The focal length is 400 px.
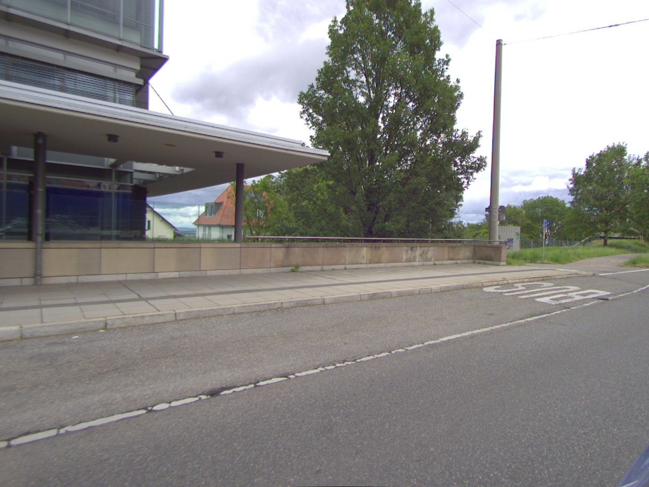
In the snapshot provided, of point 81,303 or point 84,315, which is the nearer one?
point 84,315

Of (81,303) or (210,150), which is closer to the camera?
(81,303)

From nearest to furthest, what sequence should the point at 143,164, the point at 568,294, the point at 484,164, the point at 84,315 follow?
the point at 84,315 → the point at 568,294 → the point at 143,164 → the point at 484,164

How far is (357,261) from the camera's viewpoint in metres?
14.6

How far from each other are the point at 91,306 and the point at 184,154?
5283 millimetres

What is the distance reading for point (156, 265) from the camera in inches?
414

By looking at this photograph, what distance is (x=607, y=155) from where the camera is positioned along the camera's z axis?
1958 inches

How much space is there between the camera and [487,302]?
9.10 m

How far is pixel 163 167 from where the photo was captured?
48.6 ft

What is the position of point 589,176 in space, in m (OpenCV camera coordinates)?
(34.78, -8.44, 51.17)

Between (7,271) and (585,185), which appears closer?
(7,271)

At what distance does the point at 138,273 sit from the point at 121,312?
160 inches

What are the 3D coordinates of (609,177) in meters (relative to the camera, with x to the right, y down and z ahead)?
(34.83, -7.67, 47.58)

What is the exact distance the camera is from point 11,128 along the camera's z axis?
863 cm

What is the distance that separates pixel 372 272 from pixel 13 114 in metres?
9.64

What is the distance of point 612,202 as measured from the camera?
49297 millimetres

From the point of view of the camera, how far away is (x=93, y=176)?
43.4 ft

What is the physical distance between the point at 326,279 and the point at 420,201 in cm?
1214

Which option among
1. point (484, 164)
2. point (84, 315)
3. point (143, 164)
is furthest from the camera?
point (484, 164)

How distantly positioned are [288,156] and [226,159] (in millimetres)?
1949

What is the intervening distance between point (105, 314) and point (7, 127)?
5126 millimetres

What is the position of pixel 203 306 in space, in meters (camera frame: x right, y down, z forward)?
(-2.10, 1.05, 7.12)

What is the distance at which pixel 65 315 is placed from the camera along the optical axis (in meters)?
6.21
